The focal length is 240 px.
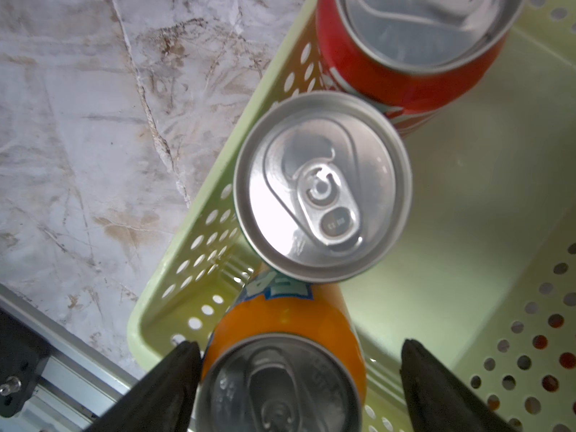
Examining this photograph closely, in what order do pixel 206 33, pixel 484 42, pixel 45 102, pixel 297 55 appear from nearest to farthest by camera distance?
pixel 484 42, pixel 297 55, pixel 206 33, pixel 45 102

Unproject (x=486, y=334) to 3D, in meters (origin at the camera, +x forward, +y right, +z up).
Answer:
(0.170, 0.146, -0.081)

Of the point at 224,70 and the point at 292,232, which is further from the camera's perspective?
the point at 224,70

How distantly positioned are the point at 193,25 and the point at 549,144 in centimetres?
27.9

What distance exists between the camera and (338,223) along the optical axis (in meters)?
0.074

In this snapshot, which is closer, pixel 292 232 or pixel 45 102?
pixel 292 232

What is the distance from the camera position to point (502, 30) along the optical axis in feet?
0.213

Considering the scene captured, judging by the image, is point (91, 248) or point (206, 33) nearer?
point (206, 33)

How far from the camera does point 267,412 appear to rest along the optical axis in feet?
0.246

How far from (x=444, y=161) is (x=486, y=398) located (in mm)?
149

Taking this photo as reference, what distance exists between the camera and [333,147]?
0.242 ft

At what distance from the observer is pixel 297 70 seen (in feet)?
0.383

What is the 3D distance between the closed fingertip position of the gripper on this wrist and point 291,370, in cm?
2.1

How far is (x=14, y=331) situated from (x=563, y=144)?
0.460m

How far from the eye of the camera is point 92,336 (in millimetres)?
225

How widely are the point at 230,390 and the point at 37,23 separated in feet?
1.019

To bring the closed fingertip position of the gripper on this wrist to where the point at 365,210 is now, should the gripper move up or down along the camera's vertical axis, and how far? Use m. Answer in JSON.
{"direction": "up", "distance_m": 0.052}

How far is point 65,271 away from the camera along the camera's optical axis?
225 millimetres

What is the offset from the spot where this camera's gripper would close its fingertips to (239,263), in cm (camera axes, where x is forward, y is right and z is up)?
(10.4, -4.4, 1.5)

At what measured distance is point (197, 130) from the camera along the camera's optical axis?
0.201 m

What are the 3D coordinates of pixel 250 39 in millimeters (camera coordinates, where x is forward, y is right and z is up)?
(191, -29, 129)

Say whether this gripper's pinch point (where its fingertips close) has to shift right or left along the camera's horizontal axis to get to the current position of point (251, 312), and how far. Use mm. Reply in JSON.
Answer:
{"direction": "left", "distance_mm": 19}

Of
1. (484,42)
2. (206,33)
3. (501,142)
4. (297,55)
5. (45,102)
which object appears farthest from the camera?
(45,102)

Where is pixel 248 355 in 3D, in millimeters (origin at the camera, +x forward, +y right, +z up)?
(78, -12, -41)

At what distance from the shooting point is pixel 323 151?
7.4 centimetres

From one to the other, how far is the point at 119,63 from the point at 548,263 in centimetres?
35.3

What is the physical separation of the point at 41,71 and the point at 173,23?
123 millimetres
